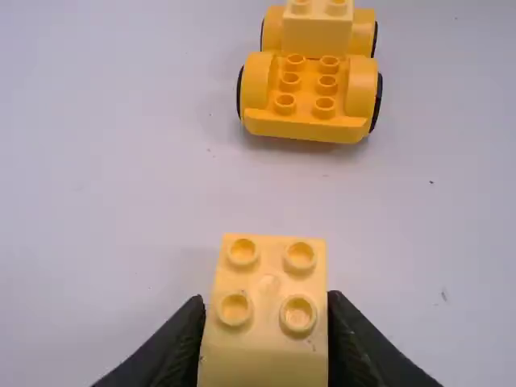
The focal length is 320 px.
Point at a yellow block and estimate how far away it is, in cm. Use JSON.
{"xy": [294, 96], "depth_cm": 13.7}
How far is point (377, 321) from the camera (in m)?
0.101
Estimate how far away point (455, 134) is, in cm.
14.9
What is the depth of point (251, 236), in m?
0.095
